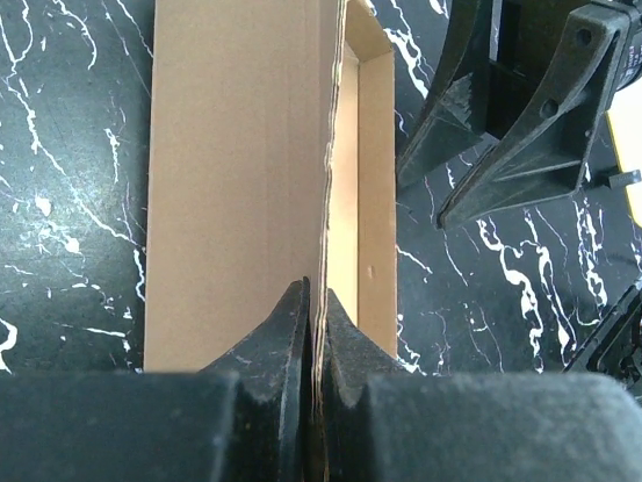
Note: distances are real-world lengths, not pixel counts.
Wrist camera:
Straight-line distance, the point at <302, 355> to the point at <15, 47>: 21.4 centimetres.
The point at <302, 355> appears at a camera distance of 8.9 centimetres.
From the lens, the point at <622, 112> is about 43.6 centimetres away.
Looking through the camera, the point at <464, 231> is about 35.6 centimetres away.
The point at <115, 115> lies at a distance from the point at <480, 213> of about 20.1 centimetres.
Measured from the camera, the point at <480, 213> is 25.5 centimetres away.
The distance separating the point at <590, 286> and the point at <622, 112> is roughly 17.2 centimetres.
